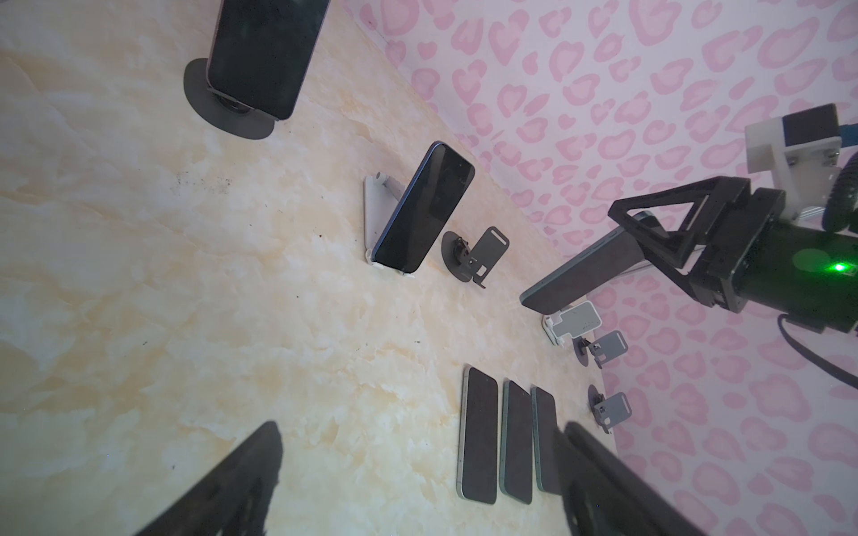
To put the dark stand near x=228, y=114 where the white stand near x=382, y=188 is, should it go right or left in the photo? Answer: Right.
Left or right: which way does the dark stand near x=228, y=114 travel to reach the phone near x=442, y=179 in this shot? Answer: Right.
